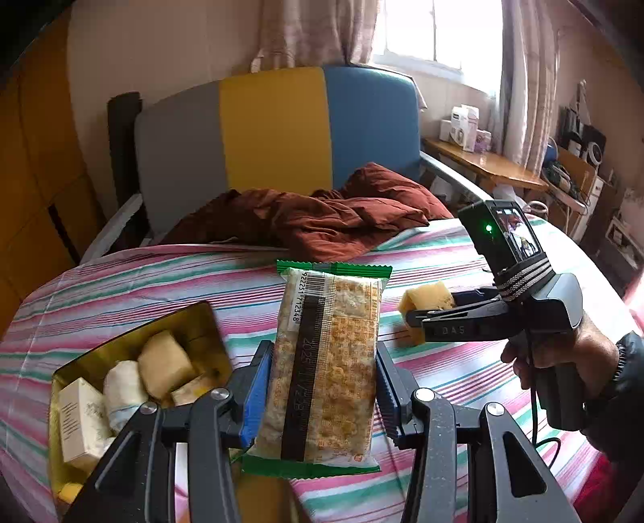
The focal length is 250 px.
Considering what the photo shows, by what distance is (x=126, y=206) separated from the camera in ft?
2.243

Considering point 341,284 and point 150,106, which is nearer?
point 341,284

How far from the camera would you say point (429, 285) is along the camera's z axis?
271 mm

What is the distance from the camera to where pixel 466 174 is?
0.868 m

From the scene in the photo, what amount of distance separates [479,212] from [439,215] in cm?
47.7

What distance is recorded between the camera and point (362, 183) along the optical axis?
0.623m

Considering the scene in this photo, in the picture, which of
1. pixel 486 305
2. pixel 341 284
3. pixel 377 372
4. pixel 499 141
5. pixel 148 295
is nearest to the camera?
pixel 377 372

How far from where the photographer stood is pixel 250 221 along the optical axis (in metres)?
0.363

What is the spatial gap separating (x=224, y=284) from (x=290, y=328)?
262 mm

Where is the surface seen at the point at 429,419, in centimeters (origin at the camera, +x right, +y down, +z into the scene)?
(3.3, 4.2, 6.2)

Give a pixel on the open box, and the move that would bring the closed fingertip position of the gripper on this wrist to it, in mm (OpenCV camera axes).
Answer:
(133,333), offset (-214, 25, 88)

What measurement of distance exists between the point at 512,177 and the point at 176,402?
121.2 centimetres

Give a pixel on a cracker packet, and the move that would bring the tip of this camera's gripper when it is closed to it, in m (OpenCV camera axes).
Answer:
[325,362], offset (0.002, -0.001, -0.031)

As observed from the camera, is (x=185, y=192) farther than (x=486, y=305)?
Yes

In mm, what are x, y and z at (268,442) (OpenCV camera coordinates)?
(-21, 65, 83)

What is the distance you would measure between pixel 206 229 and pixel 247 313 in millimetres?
261

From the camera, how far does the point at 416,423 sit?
0.215 ft

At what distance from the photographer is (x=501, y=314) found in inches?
5.44

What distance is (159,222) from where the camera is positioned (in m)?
0.830
